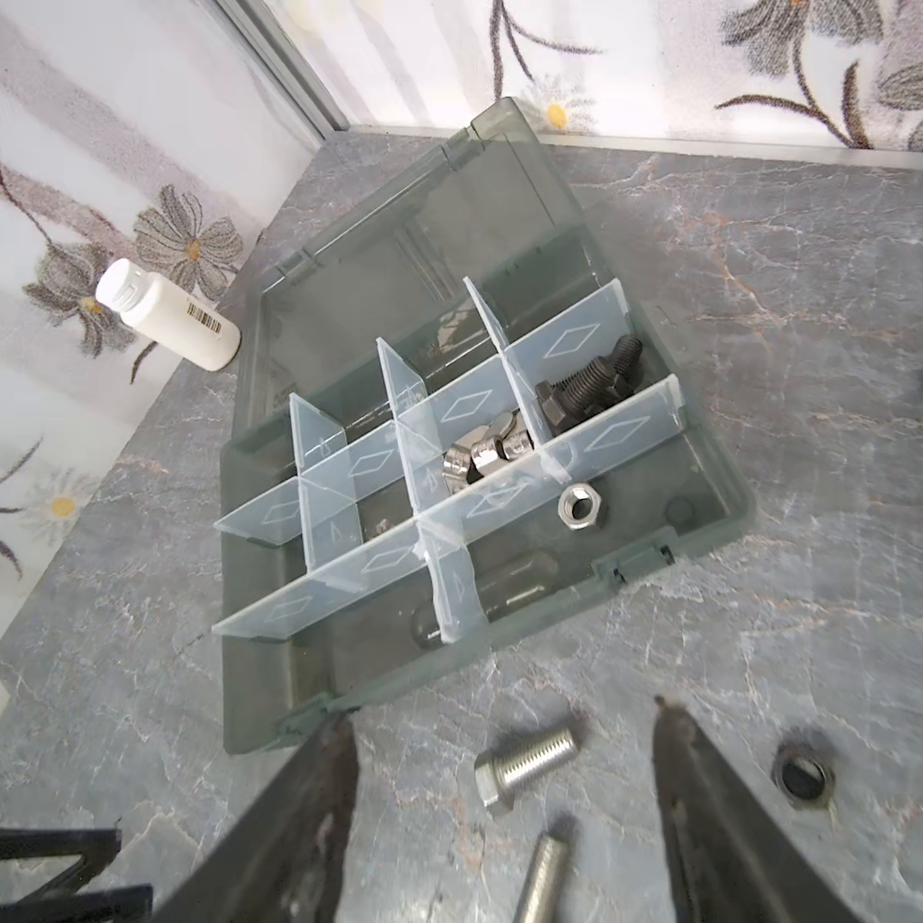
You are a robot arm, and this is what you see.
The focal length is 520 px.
- the silver nut at pixel (582, 498) or the larger silver screw at pixel (505, 771) nearer to camera
- The larger silver screw
- Hey, how wide's the white bottle in mm? No need to be exact.
- 47mm
- What distance separates the white bottle from the camera in mm? No need to be exact.
- 436mm
- Taking depth into account, what's the distance between the white bottle at pixel (151, 302) and the larger silver screw at pixel (505, 771) in mm? No need to be exact.
- 434mm
